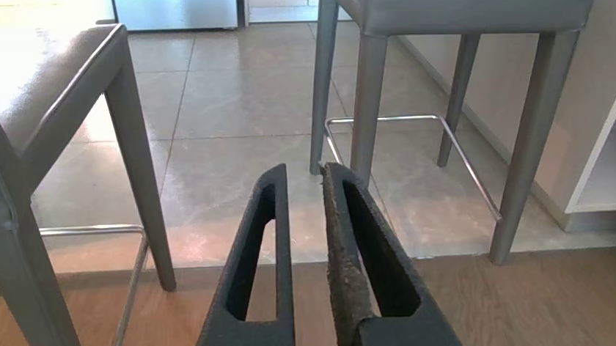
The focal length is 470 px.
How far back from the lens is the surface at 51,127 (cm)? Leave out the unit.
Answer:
43.4
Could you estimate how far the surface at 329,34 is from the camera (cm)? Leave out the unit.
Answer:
115.4
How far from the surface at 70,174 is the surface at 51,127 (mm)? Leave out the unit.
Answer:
1010
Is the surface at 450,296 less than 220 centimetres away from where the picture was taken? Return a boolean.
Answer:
True
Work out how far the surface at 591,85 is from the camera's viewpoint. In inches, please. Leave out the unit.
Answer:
39.6
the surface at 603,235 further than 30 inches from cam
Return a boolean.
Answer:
True
